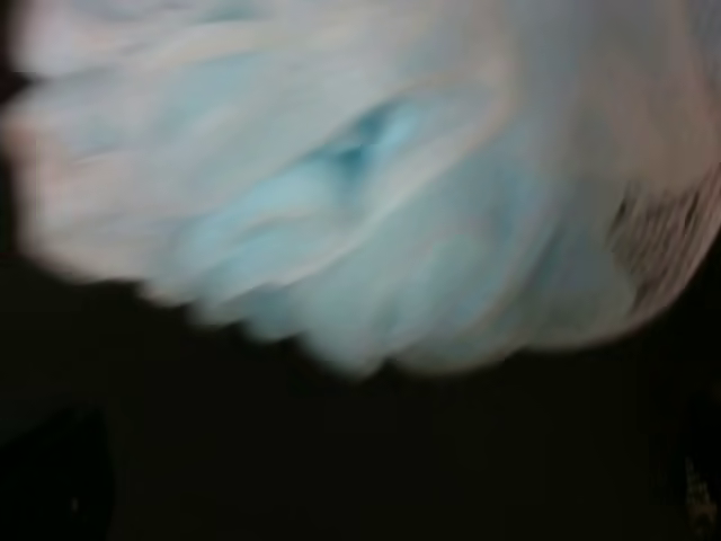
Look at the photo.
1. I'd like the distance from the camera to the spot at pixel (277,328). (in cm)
22.8
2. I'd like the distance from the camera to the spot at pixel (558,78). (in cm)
21.1
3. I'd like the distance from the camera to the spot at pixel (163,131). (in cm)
20.3
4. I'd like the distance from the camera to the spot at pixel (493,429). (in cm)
25.2
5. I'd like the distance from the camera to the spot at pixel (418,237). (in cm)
21.9
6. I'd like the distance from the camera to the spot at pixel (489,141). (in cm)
21.3
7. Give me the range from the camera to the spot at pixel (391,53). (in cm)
20.5
